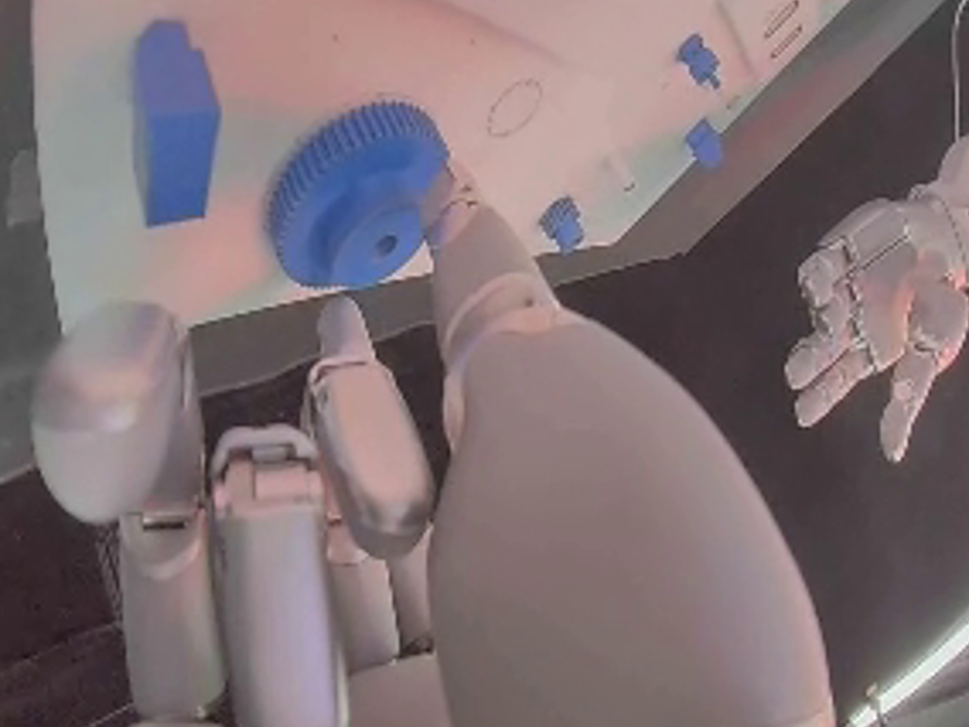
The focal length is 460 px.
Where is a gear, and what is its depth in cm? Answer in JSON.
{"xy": [356, 189], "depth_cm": 11.6}
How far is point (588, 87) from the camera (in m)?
0.168
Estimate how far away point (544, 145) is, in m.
0.187
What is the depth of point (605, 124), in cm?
20.2
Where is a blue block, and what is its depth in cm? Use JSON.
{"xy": [175, 117], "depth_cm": 5.8}
